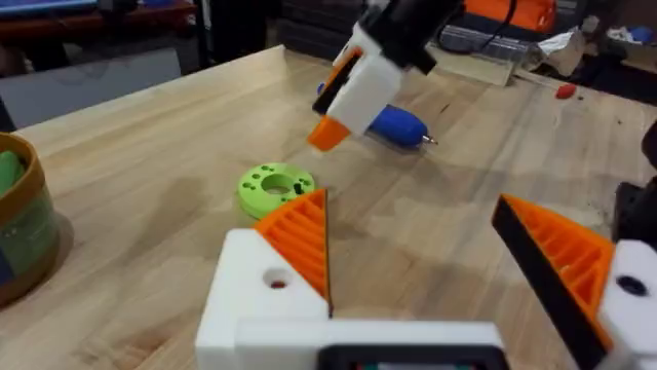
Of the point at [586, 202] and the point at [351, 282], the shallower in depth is the point at [351, 282].
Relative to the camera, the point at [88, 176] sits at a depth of 44.4 cm.
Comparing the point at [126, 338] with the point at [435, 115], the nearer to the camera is the point at [126, 338].
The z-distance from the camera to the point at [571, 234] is 12.2 cm.
